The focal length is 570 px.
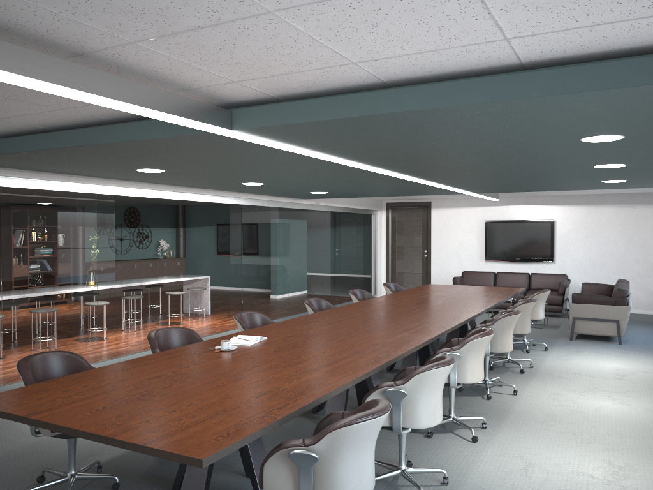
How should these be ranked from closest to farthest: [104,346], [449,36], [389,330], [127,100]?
[449,36], [127,100], [389,330], [104,346]

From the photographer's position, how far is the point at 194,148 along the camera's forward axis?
3.81 meters

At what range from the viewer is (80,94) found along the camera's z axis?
2.27 m

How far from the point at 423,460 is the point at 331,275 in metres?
7.10

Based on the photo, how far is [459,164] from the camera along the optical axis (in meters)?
4.74

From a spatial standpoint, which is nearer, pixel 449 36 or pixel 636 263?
pixel 449 36

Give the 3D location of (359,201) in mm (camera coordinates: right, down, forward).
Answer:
(670, -891, 11540)

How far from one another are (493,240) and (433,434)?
7922mm

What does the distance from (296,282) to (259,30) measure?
7.65 meters

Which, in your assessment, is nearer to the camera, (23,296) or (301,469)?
(301,469)

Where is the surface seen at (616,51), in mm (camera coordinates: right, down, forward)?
(1174, -781, 2290)

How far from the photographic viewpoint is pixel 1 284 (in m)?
5.06

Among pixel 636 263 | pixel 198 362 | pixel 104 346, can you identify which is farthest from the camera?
pixel 636 263

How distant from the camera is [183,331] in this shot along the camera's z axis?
13.8ft

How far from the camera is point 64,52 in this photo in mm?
2295

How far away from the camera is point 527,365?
247 inches

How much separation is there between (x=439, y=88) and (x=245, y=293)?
6.13m

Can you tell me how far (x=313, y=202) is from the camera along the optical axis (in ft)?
32.4

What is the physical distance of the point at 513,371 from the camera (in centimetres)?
597

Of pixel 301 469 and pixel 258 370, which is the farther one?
pixel 258 370

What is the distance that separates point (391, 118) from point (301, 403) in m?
1.44

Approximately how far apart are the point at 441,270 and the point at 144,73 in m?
10.1

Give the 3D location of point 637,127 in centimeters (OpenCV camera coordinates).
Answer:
(168, -64, 306)
